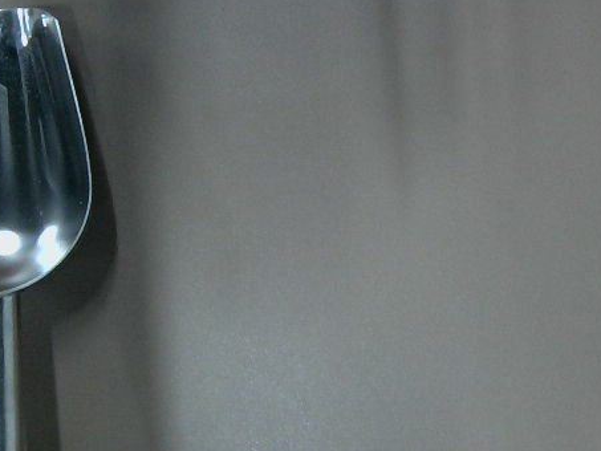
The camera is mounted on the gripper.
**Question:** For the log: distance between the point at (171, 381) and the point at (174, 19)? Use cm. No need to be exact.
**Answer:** Roughly 19 centimetres.

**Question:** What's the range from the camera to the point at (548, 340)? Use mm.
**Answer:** Roughly 339 millimetres.

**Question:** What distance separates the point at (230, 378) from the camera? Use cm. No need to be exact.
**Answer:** Roughly 33 centimetres.

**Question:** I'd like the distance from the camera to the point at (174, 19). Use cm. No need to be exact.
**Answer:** Roughly 32 centimetres.

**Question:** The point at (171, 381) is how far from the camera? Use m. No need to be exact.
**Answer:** Roughly 0.33 metres.

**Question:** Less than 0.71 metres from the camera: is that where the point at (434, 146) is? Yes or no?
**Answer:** Yes.

